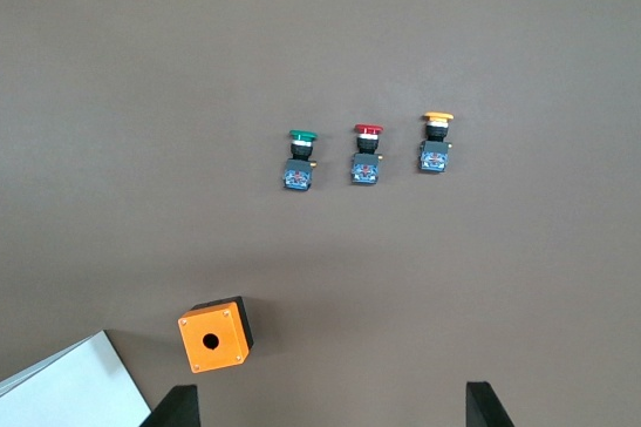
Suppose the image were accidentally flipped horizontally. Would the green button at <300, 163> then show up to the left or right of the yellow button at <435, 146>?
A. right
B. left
A
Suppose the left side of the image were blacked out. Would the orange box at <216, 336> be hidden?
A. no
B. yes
B
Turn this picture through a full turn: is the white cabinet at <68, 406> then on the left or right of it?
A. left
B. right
A
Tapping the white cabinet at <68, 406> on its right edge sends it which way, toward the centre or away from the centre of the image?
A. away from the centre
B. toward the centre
A
